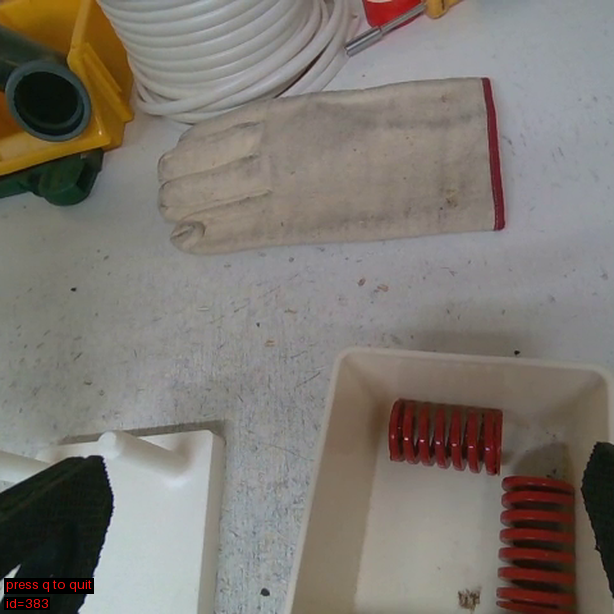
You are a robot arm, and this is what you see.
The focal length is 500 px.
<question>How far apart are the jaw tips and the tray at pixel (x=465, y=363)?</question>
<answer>4.7 inches away.</answer>
